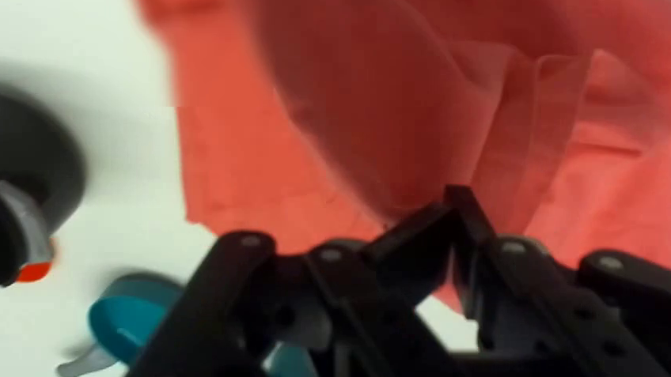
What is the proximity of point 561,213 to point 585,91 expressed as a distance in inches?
2.46

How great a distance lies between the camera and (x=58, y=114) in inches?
15.73

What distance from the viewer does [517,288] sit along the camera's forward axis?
0.368ft

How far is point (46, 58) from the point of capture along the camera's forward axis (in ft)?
1.215

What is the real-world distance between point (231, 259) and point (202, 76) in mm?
243

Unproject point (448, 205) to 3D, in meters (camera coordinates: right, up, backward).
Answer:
(0.029, -0.004, -0.152)

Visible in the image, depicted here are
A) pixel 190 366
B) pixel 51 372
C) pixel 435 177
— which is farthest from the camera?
pixel 51 372

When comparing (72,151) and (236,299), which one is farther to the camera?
(72,151)

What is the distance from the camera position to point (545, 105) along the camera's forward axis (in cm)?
25.9

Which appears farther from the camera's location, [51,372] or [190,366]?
[51,372]

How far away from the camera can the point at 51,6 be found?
1.132ft

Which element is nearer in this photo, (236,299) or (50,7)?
(236,299)

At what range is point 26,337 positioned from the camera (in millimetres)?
601

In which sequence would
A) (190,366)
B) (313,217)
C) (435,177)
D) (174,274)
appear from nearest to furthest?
(190,366)
(435,177)
(313,217)
(174,274)

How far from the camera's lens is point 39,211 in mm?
364

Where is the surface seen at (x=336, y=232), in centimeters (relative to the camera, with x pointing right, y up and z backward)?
(0.1, -3.0, -40.0)

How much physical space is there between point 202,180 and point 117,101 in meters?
0.076

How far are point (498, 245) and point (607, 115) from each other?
170 mm

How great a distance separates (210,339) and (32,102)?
0.364 meters

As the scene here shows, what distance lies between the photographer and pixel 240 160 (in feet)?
1.240

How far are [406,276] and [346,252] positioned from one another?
1.3 cm

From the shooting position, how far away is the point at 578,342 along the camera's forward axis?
0.304 ft

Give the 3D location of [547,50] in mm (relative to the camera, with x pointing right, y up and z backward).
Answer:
(104, 67, -281)
